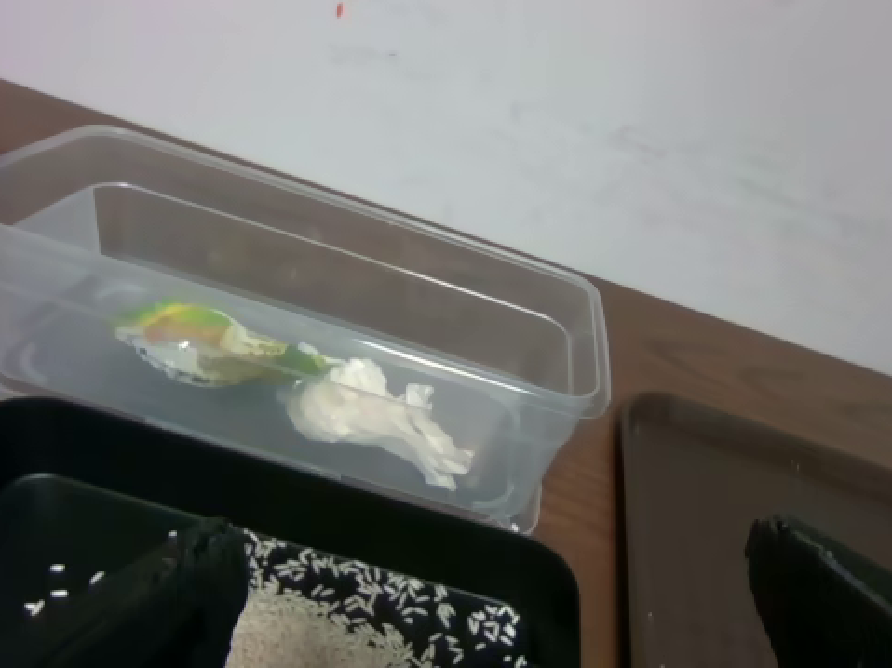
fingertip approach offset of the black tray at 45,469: 14.5 cm.
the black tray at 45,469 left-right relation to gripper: Left.
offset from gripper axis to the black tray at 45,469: Left 20.3 cm; down 10.2 cm.
